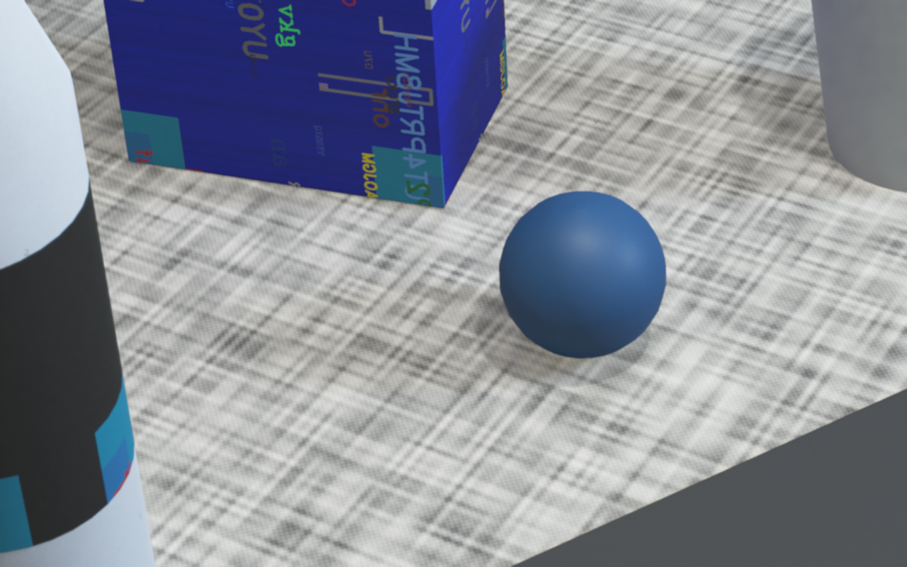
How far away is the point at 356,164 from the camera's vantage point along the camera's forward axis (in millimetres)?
714

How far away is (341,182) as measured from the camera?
0.72m

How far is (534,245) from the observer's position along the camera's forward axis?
0.64 metres

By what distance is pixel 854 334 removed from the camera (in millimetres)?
664

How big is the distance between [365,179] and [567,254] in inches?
3.95

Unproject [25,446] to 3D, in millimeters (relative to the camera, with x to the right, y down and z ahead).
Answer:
(-91, 35, 542)

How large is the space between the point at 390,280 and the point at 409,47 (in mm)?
63

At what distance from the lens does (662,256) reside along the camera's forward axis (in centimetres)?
64.7

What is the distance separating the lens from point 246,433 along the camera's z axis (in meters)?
0.65

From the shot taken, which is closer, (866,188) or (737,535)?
(737,535)

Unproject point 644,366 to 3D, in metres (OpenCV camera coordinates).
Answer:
(0.049, 0.021, 0.658)

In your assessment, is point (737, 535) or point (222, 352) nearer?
point (737, 535)

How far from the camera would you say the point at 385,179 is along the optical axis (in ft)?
2.34

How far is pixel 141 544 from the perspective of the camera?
1.935ft

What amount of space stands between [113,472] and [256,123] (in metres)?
0.17

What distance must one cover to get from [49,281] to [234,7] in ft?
0.61

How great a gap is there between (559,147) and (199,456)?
15.7 cm

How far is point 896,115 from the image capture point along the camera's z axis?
69.1 centimetres

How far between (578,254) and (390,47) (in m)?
0.09

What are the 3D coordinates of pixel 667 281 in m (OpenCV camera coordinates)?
(0.057, -0.001, 0.685)

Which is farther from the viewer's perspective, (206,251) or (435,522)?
(206,251)
